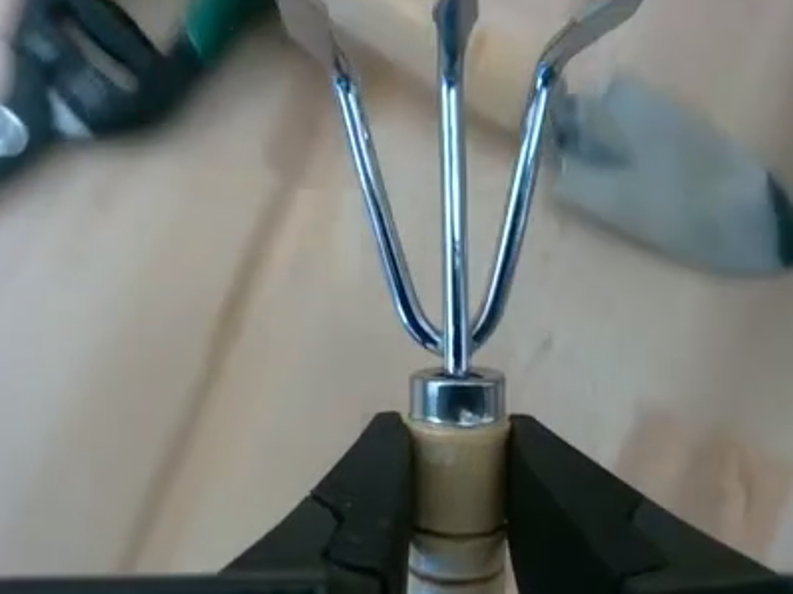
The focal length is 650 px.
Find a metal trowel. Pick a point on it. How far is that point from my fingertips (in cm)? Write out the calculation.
Where the fingertips would meet: pixel (458, 443), depth ~ 11.0 cm
Metal trowel: pixel (672, 176), depth ~ 16.4 cm
Ahead = object depth - fingertip depth = 16.4 - 11.0 = 5.4 cm
Right of the fingertips ~ 6.0 cm
Down from the fingertips ~ -5.9 cm
Distance = sqrt(ahead**2 + right**2 + down**2) = sqrt(5.4**2 + 6.0**2 + (-5.9)**2) = 10.0 cm
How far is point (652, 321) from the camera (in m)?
0.16
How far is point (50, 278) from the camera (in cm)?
15.5
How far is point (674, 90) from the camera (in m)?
0.17
